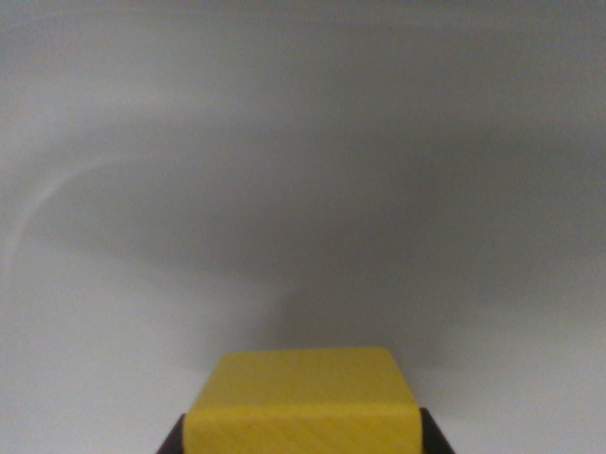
The 3D distance between the point at (x=306, y=279) and the yellow cube at pixel (x=303, y=402) comes to 0.055 m.
The nearer to the camera, of the point at (x=31, y=200) and the yellow cube at pixel (x=303, y=402), is the yellow cube at pixel (x=303, y=402).
The depth of the point at (x=179, y=407) is 0.168 m.
The point at (x=48, y=394) has a depth from the camera of 0.168 m.
